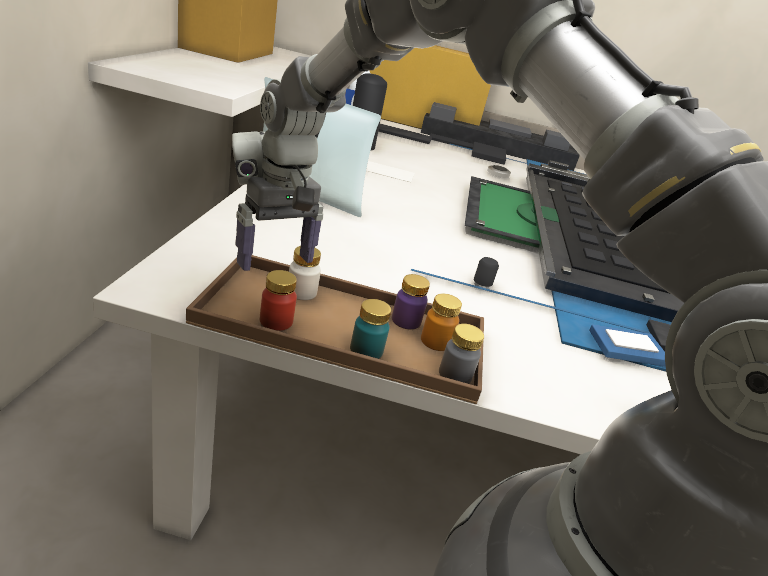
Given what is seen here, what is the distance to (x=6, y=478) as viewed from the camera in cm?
139.1

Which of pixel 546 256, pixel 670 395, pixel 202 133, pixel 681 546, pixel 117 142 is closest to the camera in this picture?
pixel 681 546

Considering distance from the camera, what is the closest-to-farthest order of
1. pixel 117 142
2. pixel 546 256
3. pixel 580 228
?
pixel 546 256
pixel 580 228
pixel 117 142

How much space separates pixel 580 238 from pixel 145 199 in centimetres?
153.3

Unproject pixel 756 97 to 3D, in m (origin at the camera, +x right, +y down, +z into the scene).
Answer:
(1.496, -0.765, 2.203)

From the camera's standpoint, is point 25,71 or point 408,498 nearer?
point 25,71

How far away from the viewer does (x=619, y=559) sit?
0.36 m

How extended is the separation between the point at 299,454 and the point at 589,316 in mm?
952

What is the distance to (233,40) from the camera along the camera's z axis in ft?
6.32

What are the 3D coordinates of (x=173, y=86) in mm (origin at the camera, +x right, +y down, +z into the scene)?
(-586, -560, 1525)

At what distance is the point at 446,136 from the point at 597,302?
4.132ft

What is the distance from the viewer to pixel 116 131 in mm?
1750

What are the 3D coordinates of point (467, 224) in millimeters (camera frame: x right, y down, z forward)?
(215, -164, 1415)

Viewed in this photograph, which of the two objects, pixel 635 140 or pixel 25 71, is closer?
pixel 635 140

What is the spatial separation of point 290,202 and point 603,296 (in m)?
0.77

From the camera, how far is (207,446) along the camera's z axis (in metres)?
1.27

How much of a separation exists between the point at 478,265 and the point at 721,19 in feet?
5.68

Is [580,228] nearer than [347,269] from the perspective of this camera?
No

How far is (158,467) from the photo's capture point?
1241mm

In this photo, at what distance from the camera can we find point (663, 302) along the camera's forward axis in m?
1.22

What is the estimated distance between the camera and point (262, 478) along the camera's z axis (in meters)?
1.55

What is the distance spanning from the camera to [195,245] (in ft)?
3.61

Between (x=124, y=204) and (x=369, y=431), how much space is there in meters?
1.15
